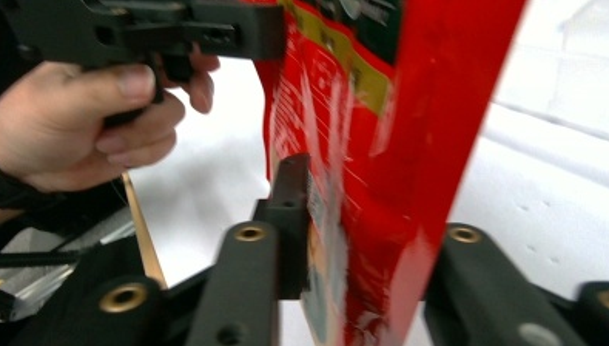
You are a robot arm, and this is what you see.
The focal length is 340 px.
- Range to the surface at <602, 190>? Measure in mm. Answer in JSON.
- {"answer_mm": 162}
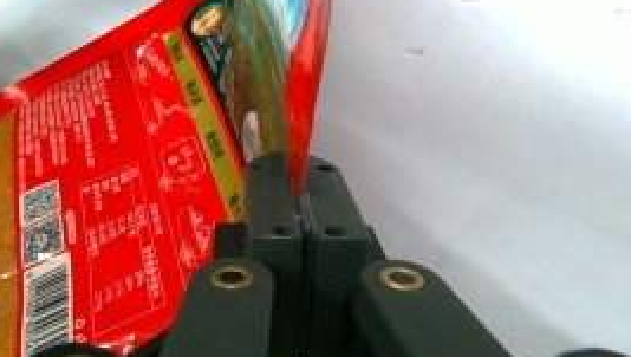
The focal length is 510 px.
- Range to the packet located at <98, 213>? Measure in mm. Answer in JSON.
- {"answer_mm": 154}
